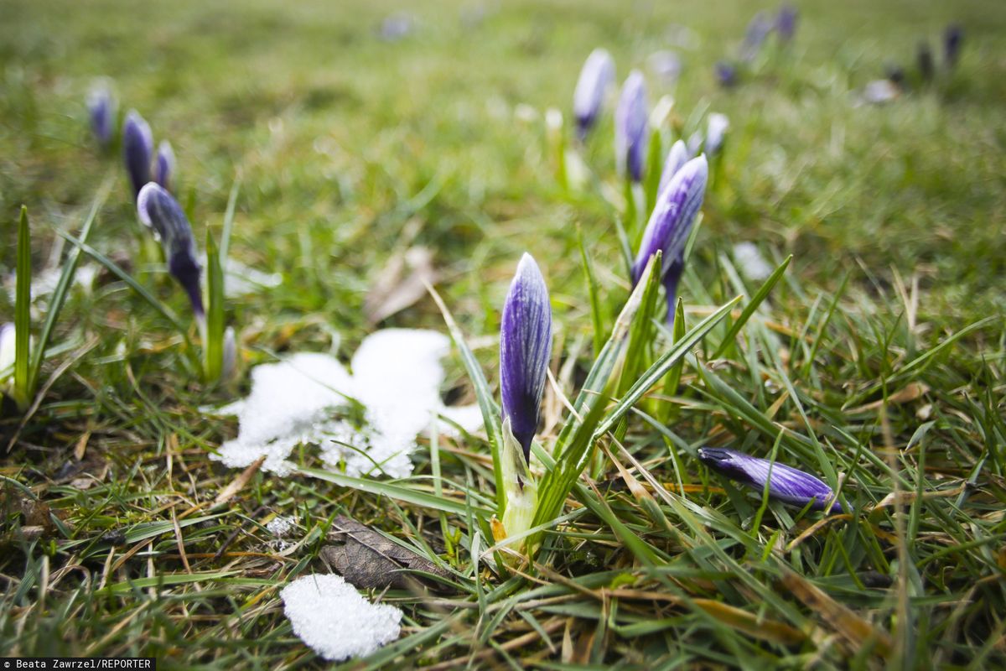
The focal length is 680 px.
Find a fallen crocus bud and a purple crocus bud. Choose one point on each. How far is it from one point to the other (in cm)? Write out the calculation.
Fallen crocus bud: at (773, 475), depth ≈ 15.0 cm
Purple crocus bud: at (524, 350), depth ≈ 13.7 cm
Offset across the image ≈ 6.2 cm
Depth offset = 15.0 - 13.7 = 1.3 cm
Distance = sqrt(offset across the image^2 + depth offset^2) = sqrt(6.2^2 + 1.3^2) = 6.3 cm
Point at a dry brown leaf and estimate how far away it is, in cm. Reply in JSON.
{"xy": [374, 559], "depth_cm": 15.4}
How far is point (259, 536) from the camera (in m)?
0.162
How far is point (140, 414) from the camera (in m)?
0.193
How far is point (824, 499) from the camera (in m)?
0.149
